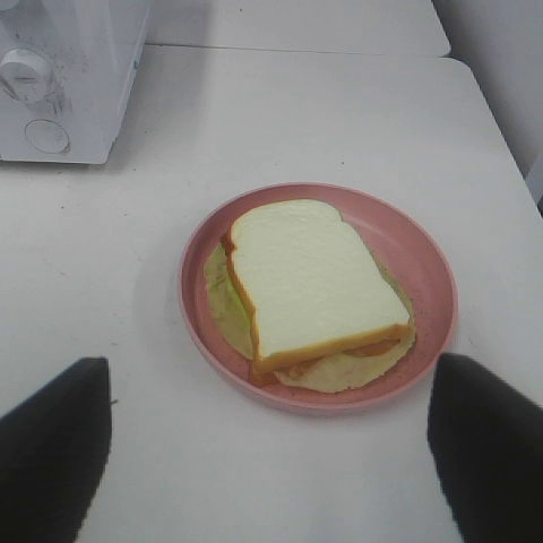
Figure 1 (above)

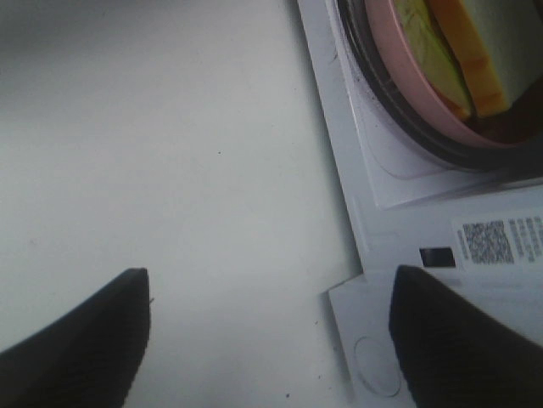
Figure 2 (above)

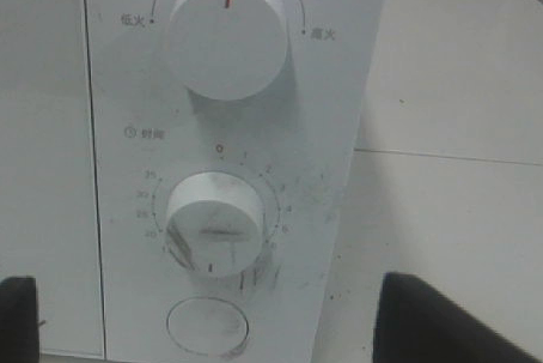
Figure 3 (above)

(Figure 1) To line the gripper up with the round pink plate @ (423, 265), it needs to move 127 millimeters to the right.
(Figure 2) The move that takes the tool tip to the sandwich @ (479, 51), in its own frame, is 138 millimeters to the right, 56 millimeters up and 185 millimeters forward.
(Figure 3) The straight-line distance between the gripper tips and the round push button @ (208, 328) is 148 millimeters.
